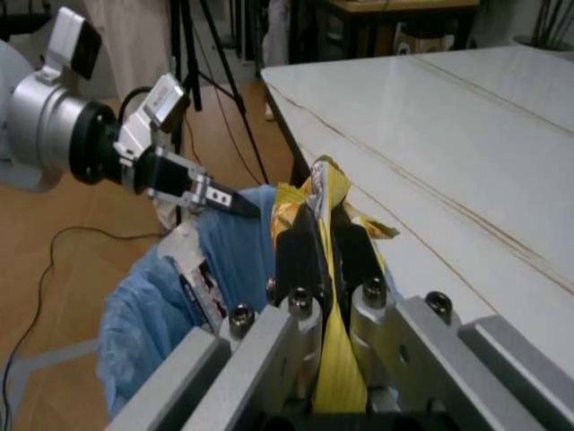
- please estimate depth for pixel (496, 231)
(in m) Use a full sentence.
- The depth of pixel (496, 231) is 0.321 meters.
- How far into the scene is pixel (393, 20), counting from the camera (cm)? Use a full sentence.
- Pixel (393, 20) has a depth from the camera of 144.1 centimeters.
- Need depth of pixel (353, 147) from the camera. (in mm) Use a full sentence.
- In camera coordinates, pixel (353, 147) has a depth of 443 millimeters.
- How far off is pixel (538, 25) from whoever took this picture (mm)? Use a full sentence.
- In this image, the depth of pixel (538, 25) is roughly 1867 millimeters.
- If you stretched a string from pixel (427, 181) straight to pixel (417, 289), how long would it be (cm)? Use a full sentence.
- The Euclidean distance from pixel (427, 181) to pixel (417, 289) measures 15.5 centimeters.
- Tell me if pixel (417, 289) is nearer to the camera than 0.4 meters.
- yes
